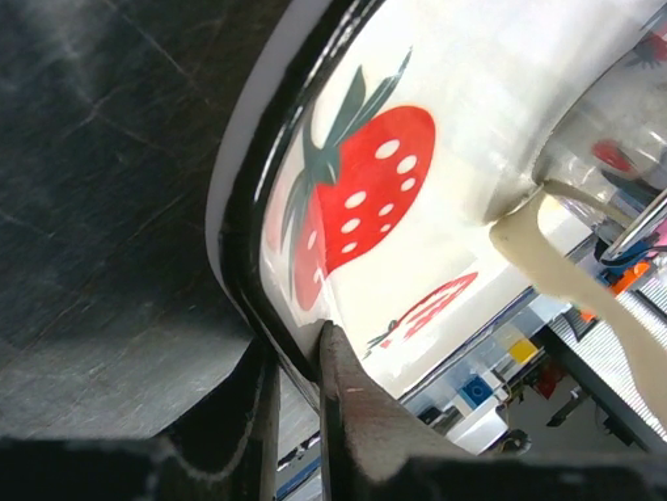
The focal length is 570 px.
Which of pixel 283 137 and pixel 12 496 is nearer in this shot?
pixel 12 496

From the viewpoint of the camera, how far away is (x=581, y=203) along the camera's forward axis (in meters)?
0.174

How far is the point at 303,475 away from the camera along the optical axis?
0.372 meters

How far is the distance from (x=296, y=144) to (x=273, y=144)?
1.6 centimetres

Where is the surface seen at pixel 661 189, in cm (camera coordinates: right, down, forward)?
(8.7, -1.6, 15.5)

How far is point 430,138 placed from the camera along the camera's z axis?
0.386ft

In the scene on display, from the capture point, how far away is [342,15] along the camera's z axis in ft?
0.211

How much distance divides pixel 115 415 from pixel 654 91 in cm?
16.1

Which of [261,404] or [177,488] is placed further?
[261,404]

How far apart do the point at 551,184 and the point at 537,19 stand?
81mm

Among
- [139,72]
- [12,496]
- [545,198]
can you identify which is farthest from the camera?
[545,198]

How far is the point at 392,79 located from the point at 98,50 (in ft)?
0.160

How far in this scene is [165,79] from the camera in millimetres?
66

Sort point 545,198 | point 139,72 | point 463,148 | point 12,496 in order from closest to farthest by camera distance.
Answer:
point 12,496
point 139,72
point 463,148
point 545,198

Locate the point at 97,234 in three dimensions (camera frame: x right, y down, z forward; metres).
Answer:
(-0.033, -0.002, 0.077)

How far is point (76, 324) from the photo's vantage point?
89mm

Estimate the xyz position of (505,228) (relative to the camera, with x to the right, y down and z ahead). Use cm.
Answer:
(6.1, -0.8, 20.6)

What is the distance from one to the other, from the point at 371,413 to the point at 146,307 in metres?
0.043

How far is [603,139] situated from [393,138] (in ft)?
0.283

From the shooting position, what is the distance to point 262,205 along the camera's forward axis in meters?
0.077

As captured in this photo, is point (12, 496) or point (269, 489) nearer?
point (12, 496)

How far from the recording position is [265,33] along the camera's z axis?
7.1cm

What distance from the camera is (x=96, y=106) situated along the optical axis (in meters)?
0.062
